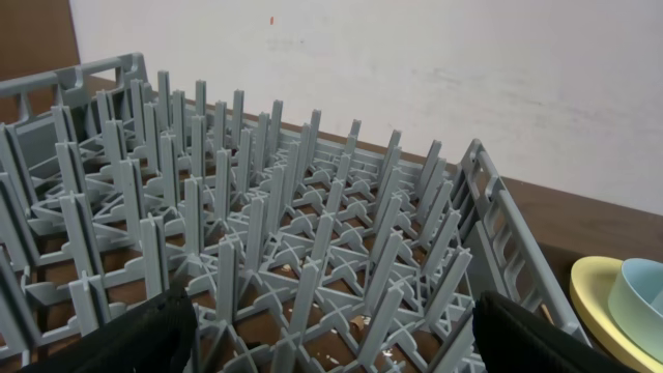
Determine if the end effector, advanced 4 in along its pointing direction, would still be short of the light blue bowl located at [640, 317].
Yes.
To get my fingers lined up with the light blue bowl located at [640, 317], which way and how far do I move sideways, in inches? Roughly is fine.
Approximately 11 in right.
